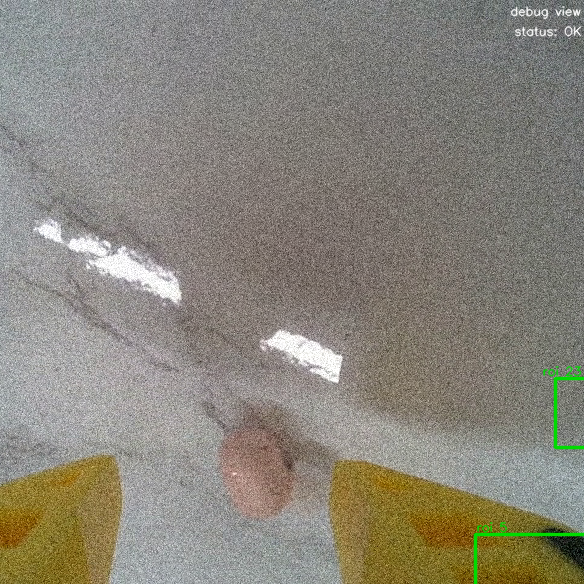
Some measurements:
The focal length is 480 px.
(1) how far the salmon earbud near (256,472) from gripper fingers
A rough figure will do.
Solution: 15 millimetres
